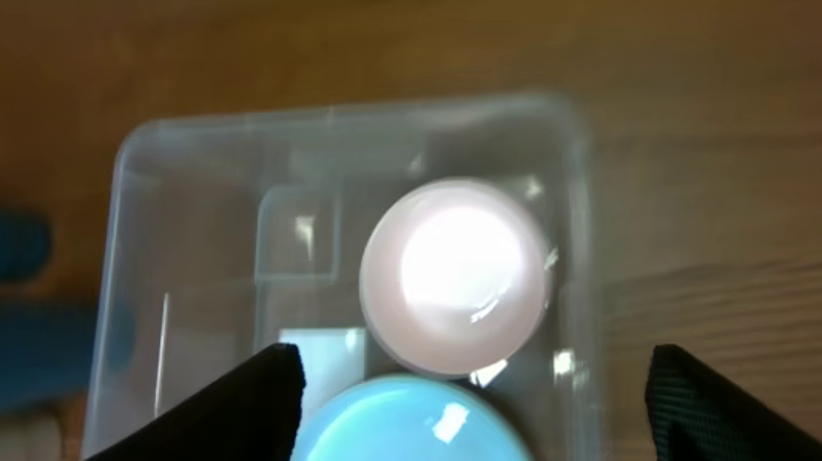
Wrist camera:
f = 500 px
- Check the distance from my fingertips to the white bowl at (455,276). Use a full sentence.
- The distance from the fingertips to the white bowl is 9.1 in.
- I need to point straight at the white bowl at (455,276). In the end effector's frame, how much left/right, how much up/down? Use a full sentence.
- The in-plane displacement from the gripper axis to the white bowl at (455,276) amounts to 0.3 in left and 4.5 in down.
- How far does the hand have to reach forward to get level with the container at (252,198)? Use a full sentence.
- In the pointing direction, the distance still to close between the jaws and the container at (252,198) is 11.8 in.
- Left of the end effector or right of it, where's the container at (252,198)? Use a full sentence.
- The container at (252,198) is positioned to the gripper's left.
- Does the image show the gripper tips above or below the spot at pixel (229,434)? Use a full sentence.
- The gripper tips appear above the spot at pixel (229,434) in the image.
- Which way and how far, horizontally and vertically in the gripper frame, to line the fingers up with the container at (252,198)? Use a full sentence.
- The sideways and vertical offset from the gripper's axis to the container at (252,198) is 7.1 in left and 4.2 in down.
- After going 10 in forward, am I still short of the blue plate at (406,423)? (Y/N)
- N
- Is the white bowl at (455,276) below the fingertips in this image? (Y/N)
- N.
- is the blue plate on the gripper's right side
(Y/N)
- N
